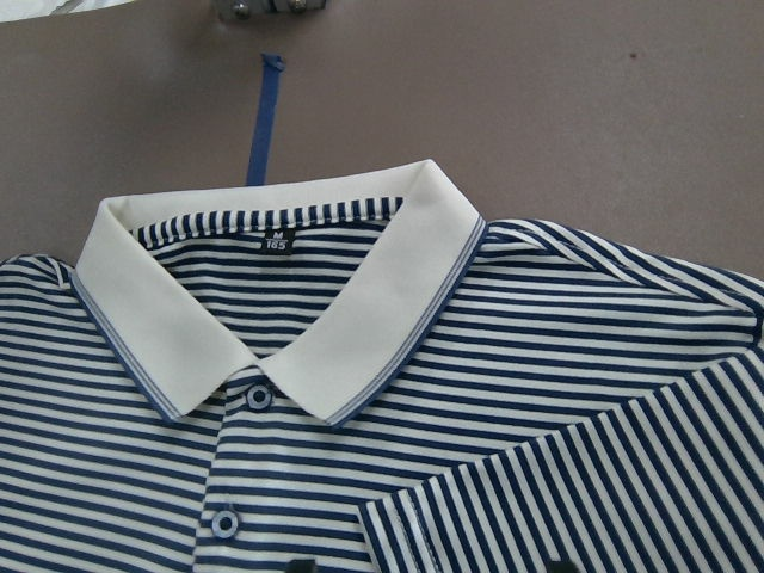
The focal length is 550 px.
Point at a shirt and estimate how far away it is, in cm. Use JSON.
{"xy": [343, 373], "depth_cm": 22.6}
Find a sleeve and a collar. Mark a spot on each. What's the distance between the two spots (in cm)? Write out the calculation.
Sleeve: at (648, 486), depth ≈ 19.6 cm
Collar: at (173, 346), depth ≈ 24.1 cm
Gap in the image plane ≈ 19.1 cm
Depth gap = 24.1 - 19.6 = 4.5 cm
Distance = √(gap in the image plane² + depth gap²) = √(19.1² + 4.5²) = 19.6 cm
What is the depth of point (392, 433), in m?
0.22
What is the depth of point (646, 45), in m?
0.27
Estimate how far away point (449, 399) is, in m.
0.22
